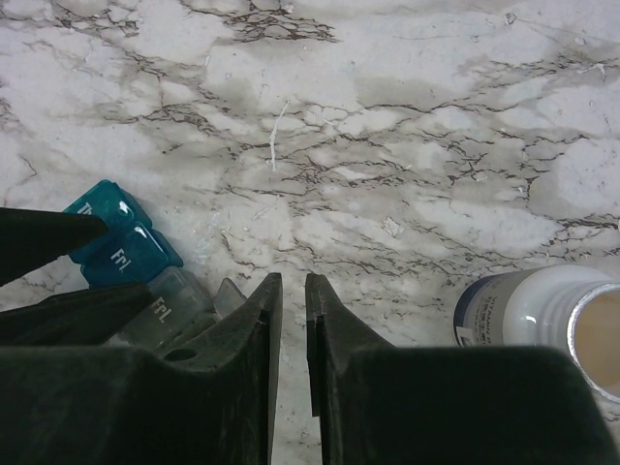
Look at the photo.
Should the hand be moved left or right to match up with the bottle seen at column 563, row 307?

right

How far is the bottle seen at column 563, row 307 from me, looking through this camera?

about 118 millimeters

